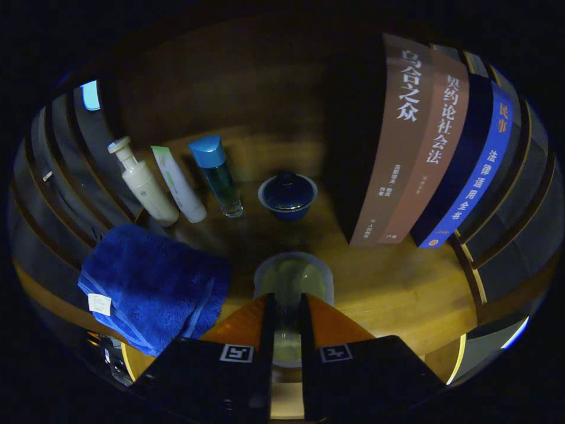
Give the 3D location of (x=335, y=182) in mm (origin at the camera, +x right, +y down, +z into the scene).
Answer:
(90, -57, 315)

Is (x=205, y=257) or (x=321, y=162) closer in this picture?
(x=205, y=257)

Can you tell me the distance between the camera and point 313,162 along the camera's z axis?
0.312m

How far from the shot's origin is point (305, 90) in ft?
0.710

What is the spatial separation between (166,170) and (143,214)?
0.167m

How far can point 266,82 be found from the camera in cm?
20.7

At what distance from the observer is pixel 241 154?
11.82 inches

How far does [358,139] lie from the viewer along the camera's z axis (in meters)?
0.168

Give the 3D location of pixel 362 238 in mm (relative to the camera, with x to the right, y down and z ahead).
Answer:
(94, 36, 211)

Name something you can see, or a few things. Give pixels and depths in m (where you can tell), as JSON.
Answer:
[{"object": "blue-capped bottle", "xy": [218, 176], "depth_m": 0.227}, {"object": "small see-through packet", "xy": [293, 275]}, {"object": "wooden countertop", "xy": [396, 288], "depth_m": 0.175}, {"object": "white pump bottle", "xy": [143, 185], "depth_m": 0.218}, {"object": "white tube", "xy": [178, 187], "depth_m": 0.232}, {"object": "dark blue lidded bowl", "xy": [288, 195], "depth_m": 0.229}]

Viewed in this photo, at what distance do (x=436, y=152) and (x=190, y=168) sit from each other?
1.179 feet

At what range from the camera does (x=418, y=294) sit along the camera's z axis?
0.532 ft

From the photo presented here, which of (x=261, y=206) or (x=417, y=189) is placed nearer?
(x=417, y=189)

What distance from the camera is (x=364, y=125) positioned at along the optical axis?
145 millimetres

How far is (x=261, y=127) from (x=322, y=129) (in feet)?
0.299

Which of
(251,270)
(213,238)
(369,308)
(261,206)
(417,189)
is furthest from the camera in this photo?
(261,206)

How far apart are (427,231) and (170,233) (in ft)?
1.216

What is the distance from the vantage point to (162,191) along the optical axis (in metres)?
0.254
